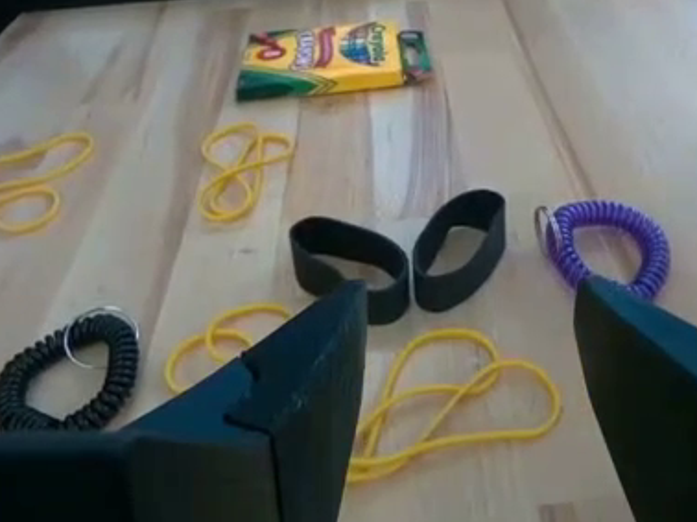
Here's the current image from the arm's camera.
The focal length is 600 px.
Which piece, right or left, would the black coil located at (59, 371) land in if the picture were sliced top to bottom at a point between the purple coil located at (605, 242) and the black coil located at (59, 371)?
left
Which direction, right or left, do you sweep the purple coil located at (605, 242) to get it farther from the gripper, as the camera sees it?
right
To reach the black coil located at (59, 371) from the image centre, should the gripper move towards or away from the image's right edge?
away from
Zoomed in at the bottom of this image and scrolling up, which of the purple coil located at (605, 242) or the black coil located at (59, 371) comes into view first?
the black coil
